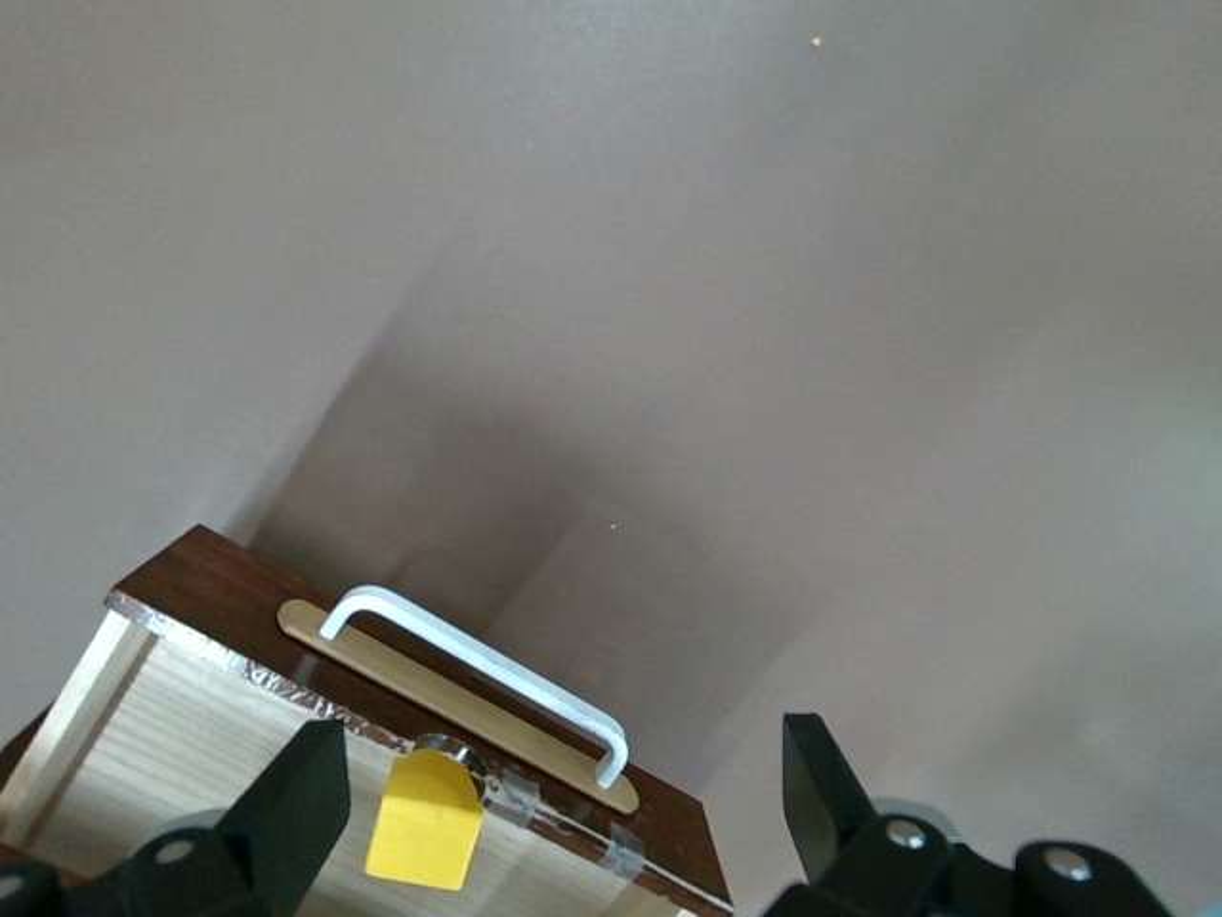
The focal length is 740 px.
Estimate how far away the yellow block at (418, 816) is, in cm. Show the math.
Physical size ≈ 4.9 cm
Opposite edges: (381, 807), (477, 832)
Apparent size = √((477 - 381)² + (832 - 807)²) = 99 px
Depth = focal length · physical size / apparent size = 740 · 4.9 / 99 = 36.6 cm
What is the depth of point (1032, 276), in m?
0.459
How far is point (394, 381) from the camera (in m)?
0.458
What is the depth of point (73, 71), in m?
0.396
